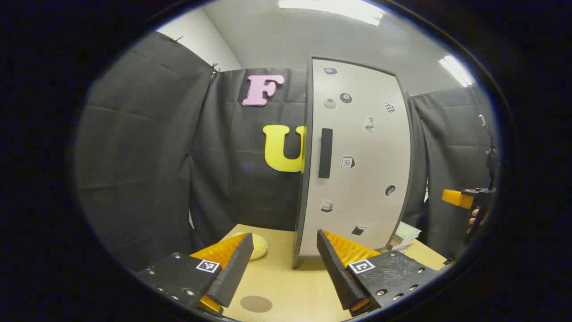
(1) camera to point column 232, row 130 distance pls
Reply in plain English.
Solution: From where the picture was taken, point column 232, row 130 is about 75 centimeters away.
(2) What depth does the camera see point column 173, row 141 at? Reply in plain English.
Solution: Relative to the camera, point column 173, row 141 sits at a depth of 67 centimeters.
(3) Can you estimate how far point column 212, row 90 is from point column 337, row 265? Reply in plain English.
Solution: A straight line from point column 337, row 265 to point column 212, row 90 would be 104 centimeters long.
